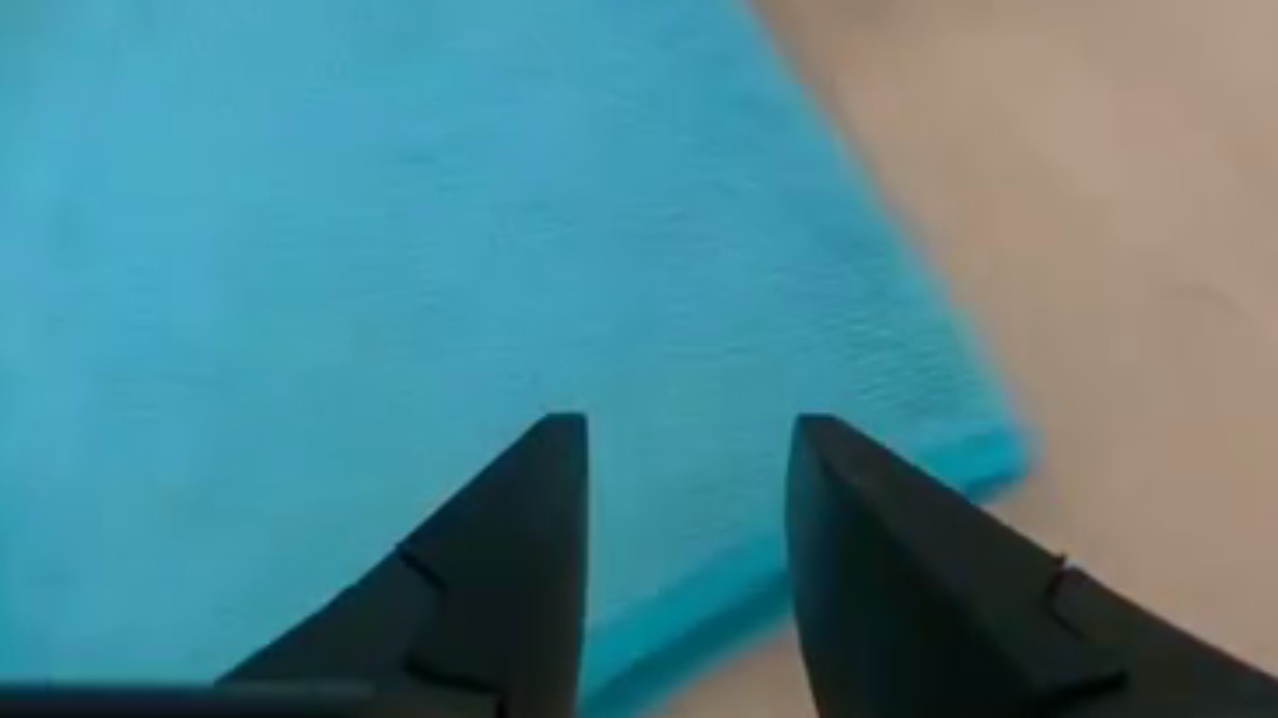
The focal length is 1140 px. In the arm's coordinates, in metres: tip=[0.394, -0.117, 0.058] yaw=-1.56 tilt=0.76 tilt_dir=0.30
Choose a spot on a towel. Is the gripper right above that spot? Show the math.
Towel: at (355, 173)
Going straight down, the gripper lands at: (771, 556)
Offset right in the picture ≈ -0.068 m
Offset up in the picture ≈ 0.068 m
Picture right, in the arm's axes = (cos(yaw), sin(yaw)) = (cos(-1.56), sin(-1.56)) = (0.011, -1.000)
Picture up, in the arm's axes = (-sin(yaw), cos(yaw)) = (1.000, 0.011)
Move = offset right × picture right + offset up × picture up = -0.068 × (0.011, -1.000) + 0.068 × (1.000, 0.011) = (0.067, 0.069) m
Target = tip + move = (0.394, -0.117) + (0.067, 0.069) = (0.461, -0.048) m
Distance to move = √(0.067² + 0.069²) = 0.096 m
Lined up (within 0.02 m)? 0.096 ≥ 0.02, so no
